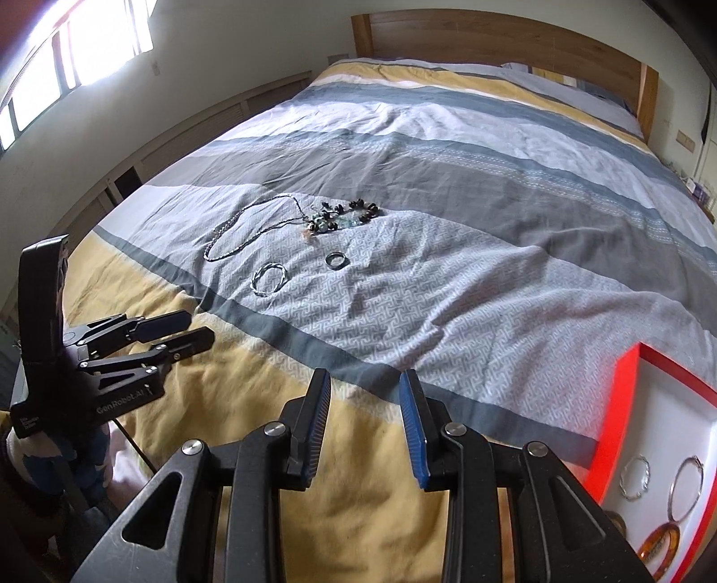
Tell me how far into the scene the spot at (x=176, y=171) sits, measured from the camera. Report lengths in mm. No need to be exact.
563mm.
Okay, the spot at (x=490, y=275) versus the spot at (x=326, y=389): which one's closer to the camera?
The spot at (x=326, y=389).
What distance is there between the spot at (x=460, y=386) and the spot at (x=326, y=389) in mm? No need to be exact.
113mm.
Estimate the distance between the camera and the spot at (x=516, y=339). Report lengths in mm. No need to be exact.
198mm.
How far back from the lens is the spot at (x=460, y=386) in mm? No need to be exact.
182mm.
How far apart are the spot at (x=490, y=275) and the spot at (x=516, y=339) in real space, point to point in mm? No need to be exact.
67mm.
